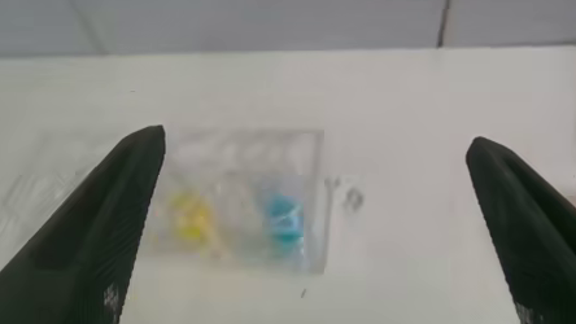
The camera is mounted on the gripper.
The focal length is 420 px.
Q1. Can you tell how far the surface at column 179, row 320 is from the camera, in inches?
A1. 12.4 inches

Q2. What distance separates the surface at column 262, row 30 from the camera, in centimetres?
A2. 46.3 centimetres

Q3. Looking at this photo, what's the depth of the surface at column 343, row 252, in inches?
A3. 13.1 inches

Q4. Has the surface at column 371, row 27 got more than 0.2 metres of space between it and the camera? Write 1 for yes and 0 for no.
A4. 1

